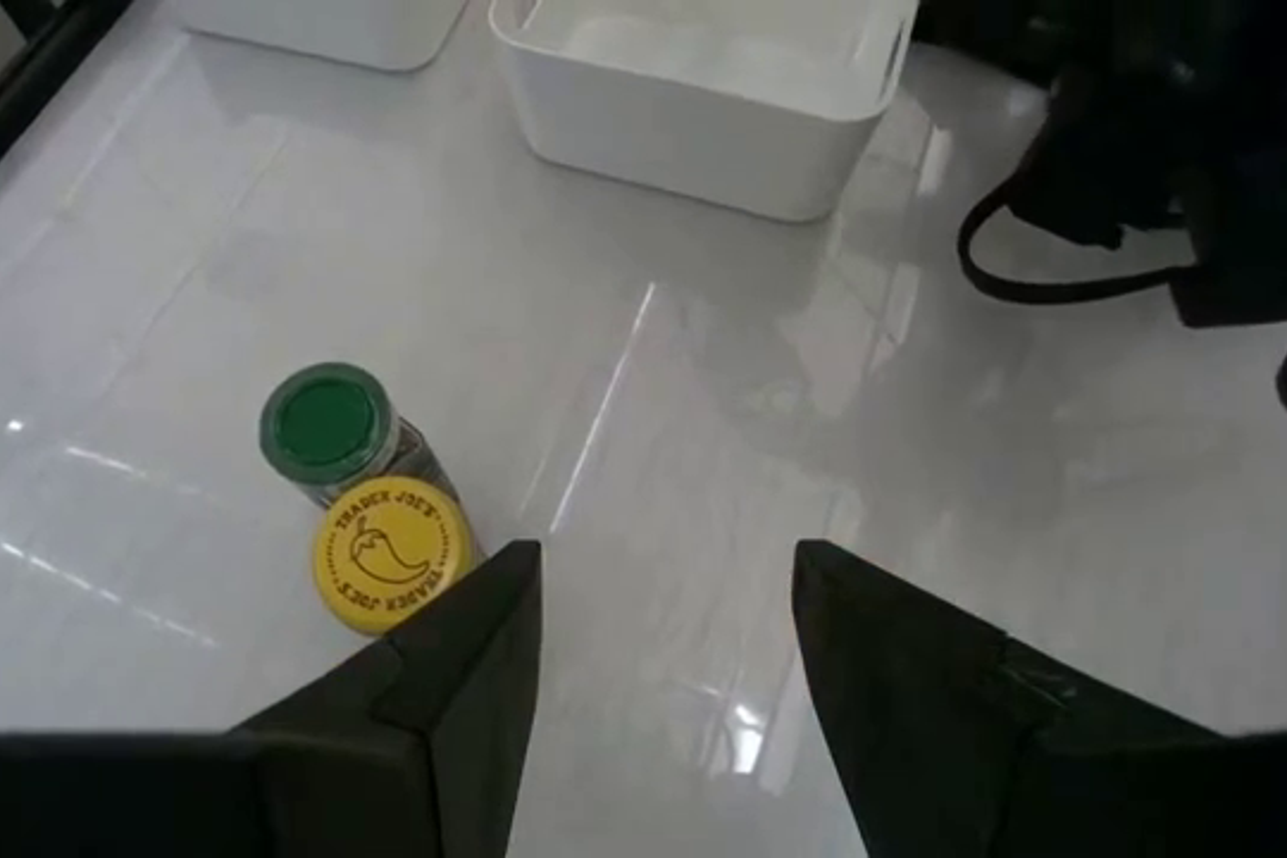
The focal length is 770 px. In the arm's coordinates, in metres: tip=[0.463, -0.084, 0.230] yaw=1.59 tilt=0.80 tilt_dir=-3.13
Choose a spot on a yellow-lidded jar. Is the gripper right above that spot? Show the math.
Yellow-lidded jar: pixel (394, 546)
Where the gripper would land: (622, 728)
Gap right in the picture ≈ -0.073 m
Gap up in the picture ≈ 0.042 m
Picture right, in the arm's axes = (cos(yaw), sin(yaw)) = (cos(1.59), sin(1.59)) = (-0.019, 1.000)
Picture up, in the arm's axes = (-sin(yaw), cos(yaw)) = (-1.000, -0.019)
Move = gap right × picture right + gap up × picture up = -0.073 × (-0.019, 1.000) + 0.042 × (-1.000, -0.019) = (-0.041, -0.074) m
New position = tip + move = (0.463, -0.084) + (-0.041, -0.074) = (0.422, -0.158) m
Length of the move = √((-0.041)² + (-0.074)²) = 0.085 m
Lined up (within 0.02 m)? 0.085 ≥ 0.02, so no
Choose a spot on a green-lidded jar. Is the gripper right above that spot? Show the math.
Green-lidded jar: pixel (337, 437)
Where the gripper would land: (622, 728)
Gap right in the picture ≈ -0.096 m
Gap up in the picture ≈ 0.080 m
Picture right, in the arm's axes = (cos(yaw), sin(yaw)) = (cos(1.59), sin(1.59)) = (-0.019, 1.000)
Picture up, in the arm's axes = (-sin(yaw), cos(yaw)) = (-1.000, -0.019)
Move = gap right × picture right + gap up × picture up = -0.096 × (-0.019, 1.000) + 0.080 × (-1.000, -0.019) = (-0.078, -0.098) m
New position = tip + move = (0.463, -0.084) + (-0.078, -0.098) = (0.385, -0.182) m
Length of the move = √((-0.078)² + (-0.098)²) = 0.125 m
Lined up (within 0.02 m)? 0.125 ≥ 0.02, so no
